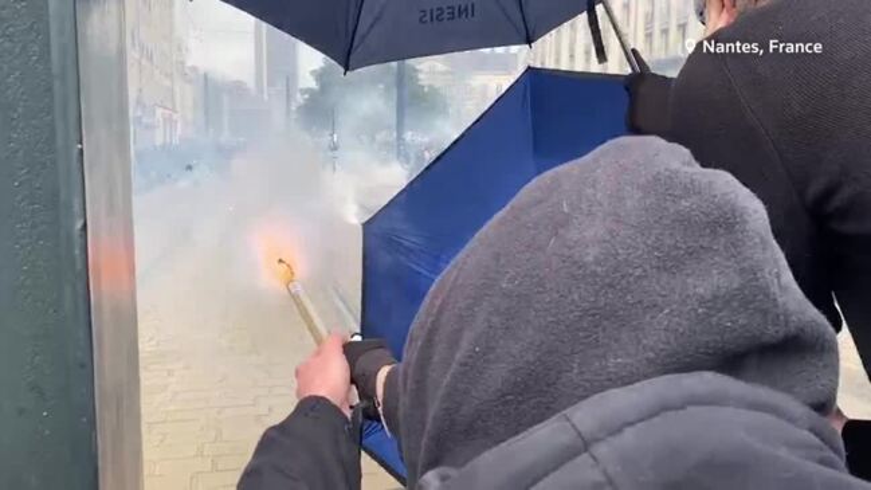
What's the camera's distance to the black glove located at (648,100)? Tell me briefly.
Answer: About 1.88 m.
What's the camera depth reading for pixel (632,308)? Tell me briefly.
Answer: The depth is 1.14 m.
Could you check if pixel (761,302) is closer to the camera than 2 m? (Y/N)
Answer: Y.
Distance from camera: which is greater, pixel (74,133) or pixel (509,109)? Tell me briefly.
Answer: Pixel (509,109) is farther.
